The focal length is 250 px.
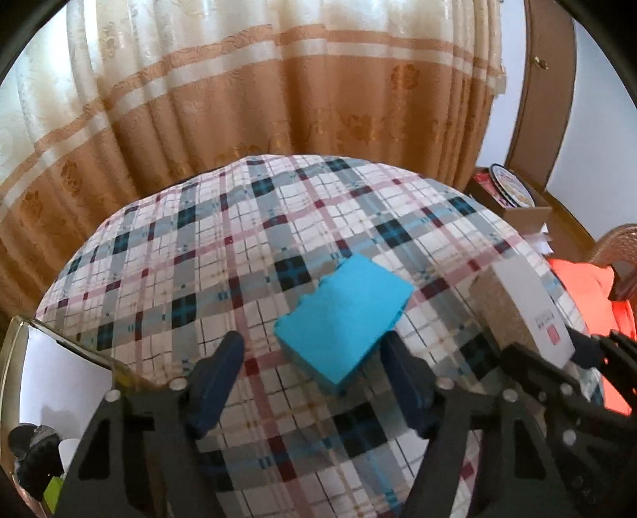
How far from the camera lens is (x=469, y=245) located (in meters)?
0.158

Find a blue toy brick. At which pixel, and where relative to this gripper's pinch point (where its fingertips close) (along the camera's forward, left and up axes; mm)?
[344, 321], offset (-24, -15, 13)

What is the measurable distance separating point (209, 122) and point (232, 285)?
0.335 meters

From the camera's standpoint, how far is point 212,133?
1.139 ft

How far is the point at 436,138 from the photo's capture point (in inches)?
19.09

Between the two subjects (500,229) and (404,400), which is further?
(500,229)

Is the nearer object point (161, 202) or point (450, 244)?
point (450, 244)

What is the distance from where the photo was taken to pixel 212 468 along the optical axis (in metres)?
0.088

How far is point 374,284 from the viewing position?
0.117 metres

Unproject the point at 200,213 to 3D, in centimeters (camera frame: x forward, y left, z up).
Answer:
(21.1, 10.6, 5.6)

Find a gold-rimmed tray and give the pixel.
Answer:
(24,331)

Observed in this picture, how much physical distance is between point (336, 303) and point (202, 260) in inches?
4.68

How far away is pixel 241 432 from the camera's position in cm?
10.2

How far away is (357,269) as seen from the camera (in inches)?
4.85

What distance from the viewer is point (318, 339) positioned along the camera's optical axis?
102 millimetres

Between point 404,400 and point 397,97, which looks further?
point 397,97

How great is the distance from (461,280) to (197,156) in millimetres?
439

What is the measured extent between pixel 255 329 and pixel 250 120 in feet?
1.208

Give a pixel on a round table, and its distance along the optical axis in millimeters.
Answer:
(223, 255), 178 millimeters

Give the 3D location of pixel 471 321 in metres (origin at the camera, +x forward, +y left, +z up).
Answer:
(0.126, -0.100, -0.031)
